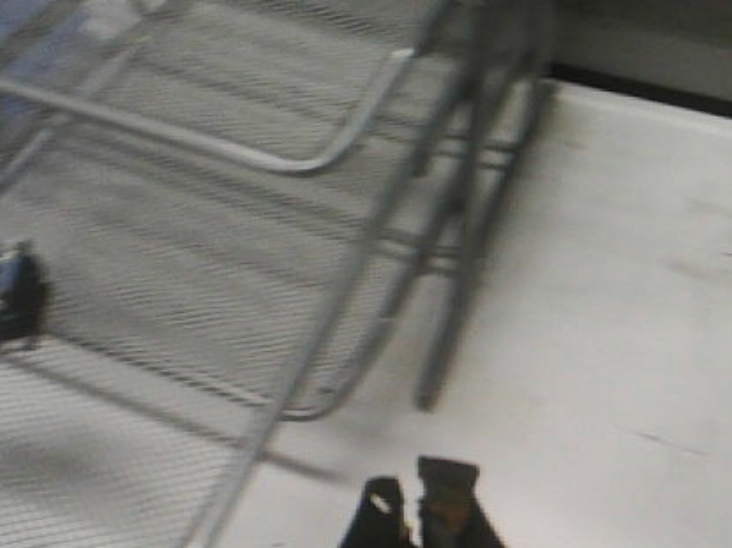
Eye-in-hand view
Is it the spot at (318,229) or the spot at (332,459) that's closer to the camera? The spot at (332,459)
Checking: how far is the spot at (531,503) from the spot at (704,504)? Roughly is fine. 77 mm
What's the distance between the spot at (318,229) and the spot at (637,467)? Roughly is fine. 213 mm
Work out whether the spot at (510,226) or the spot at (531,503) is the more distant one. The spot at (510,226)
